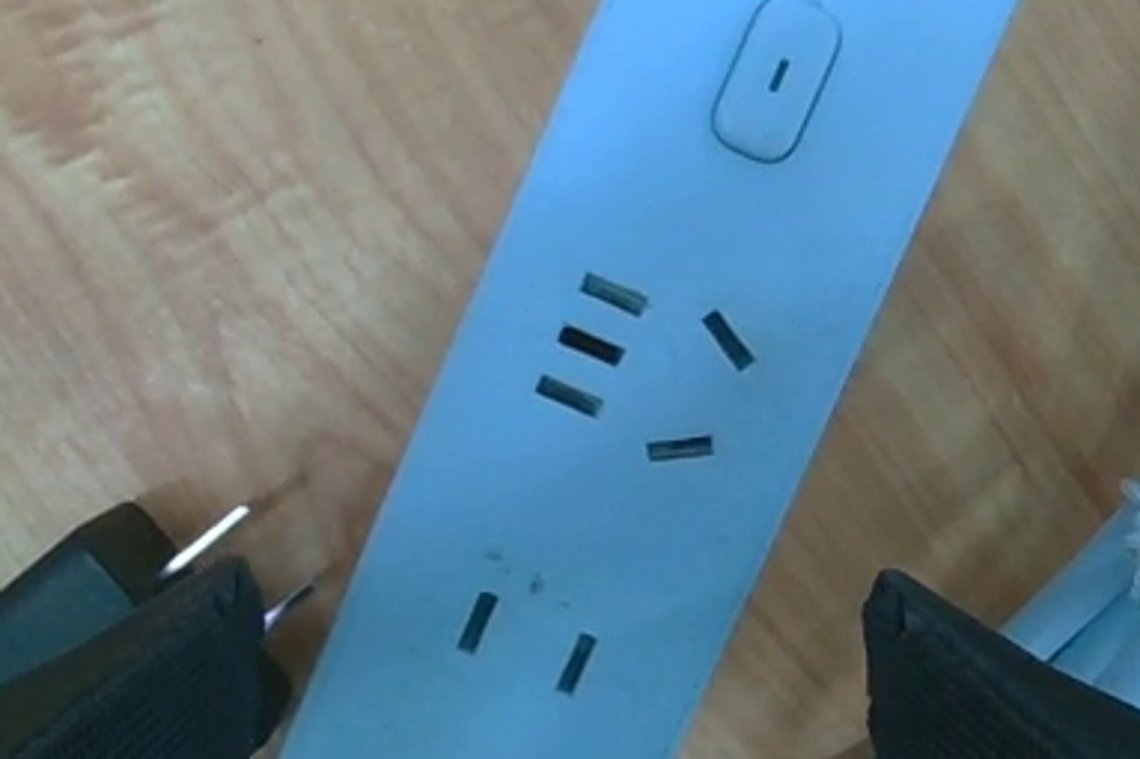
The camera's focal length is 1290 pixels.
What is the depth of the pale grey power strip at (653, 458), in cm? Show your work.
Actual span ≈ 4.2 cm
Endpoints: (444, 368), (780, 513)
Span in the image = √((780 − 444)² + (513 − 368)²) = 366 px
Distance from the camera = focal length × actual span ÷ span in the image = 1290 × 4.2 ÷ 366 = 14.8 cm
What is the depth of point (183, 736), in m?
0.122
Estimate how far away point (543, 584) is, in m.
0.150
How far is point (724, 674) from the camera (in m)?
0.181
